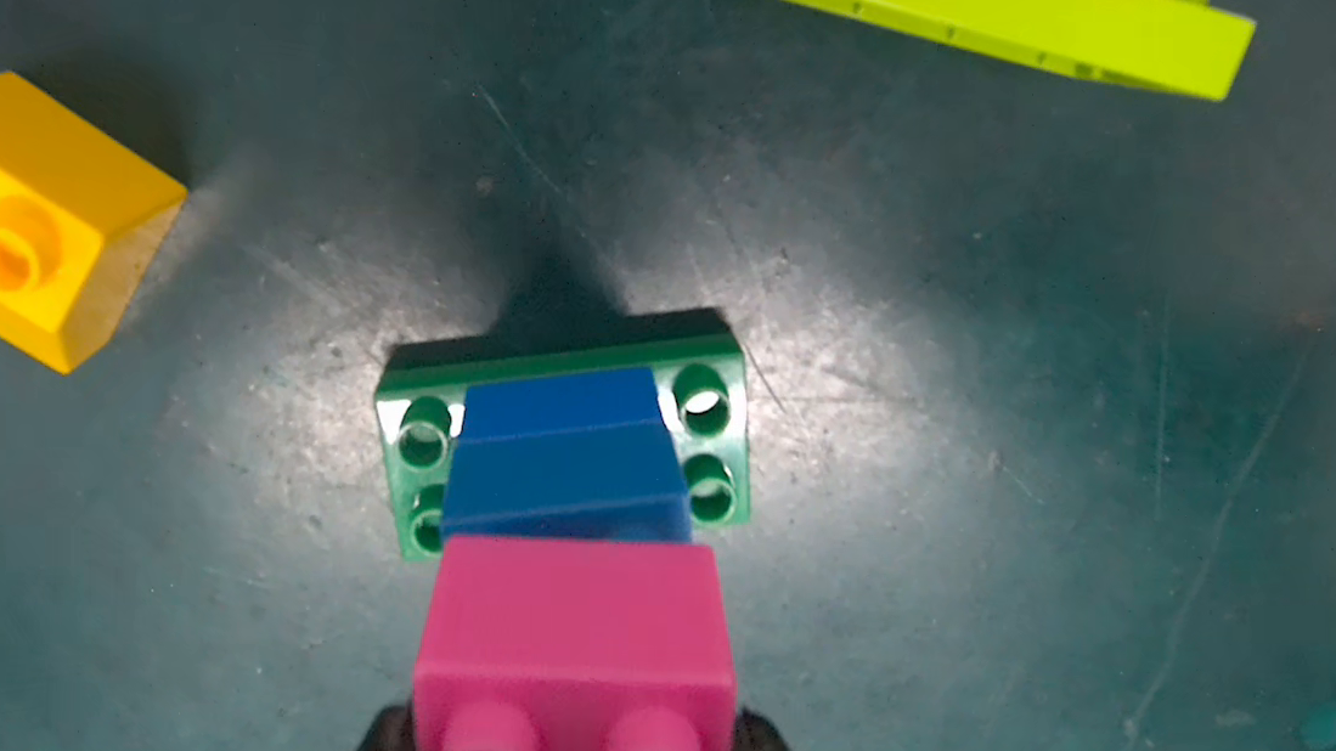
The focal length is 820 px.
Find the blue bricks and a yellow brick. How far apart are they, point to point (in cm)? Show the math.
Blue bricks: pixel (568, 466), depth ≈ 10.9 cm
Yellow brick: pixel (3, 210), depth ≈ 10.8 cm
Offset across the image ≈ 8.2 cm
Depth offset = 10.9 − 10.8 = 0.1 cm
Distance = √(offset across the image² + depth offset²) = √(8.2² + 0.1²) = 8.2 cm
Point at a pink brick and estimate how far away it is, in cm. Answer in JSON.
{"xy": [574, 642], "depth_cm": 8.2}
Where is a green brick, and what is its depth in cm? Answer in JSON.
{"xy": [726, 405], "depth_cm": 13.7}
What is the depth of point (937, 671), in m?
0.168
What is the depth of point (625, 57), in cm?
13.0
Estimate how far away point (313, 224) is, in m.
0.137
